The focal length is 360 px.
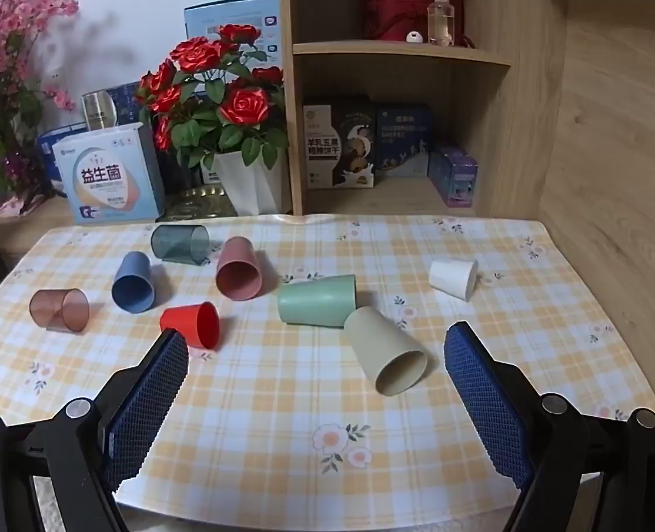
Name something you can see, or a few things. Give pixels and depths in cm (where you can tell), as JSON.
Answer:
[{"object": "green cup", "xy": [318, 300], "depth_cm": 48.1}, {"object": "brownish clear cup", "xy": [60, 310]}, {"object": "blue cup", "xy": [133, 283], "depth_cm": 55.0}, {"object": "white cup", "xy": [454, 278], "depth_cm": 53.0}, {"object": "smoky grey clear cup", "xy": [180, 243]}, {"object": "pink cup", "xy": [239, 268]}]

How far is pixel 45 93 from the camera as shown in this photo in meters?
0.790

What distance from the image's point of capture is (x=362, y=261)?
64.2cm

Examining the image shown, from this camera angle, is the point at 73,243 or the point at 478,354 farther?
the point at 73,243

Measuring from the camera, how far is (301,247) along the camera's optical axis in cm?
67.9

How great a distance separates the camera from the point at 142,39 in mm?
803

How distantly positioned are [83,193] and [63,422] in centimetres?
94.6

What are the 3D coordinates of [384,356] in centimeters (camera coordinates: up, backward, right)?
(-10.0, -39.2, 6.3)

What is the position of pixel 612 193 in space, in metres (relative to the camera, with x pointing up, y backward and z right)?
(0.112, -0.471, 0.488)

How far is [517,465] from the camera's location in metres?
0.066

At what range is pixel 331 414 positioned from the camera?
1.318 ft

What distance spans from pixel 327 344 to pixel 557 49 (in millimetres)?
693

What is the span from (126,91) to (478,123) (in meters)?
0.865

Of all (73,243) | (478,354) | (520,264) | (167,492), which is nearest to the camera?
(478,354)

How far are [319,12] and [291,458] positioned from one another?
3.105 feet

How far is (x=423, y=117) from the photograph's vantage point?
2.914ft

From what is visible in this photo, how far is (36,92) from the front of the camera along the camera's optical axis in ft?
2.604

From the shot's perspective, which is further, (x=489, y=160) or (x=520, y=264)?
(x=489, y=160)
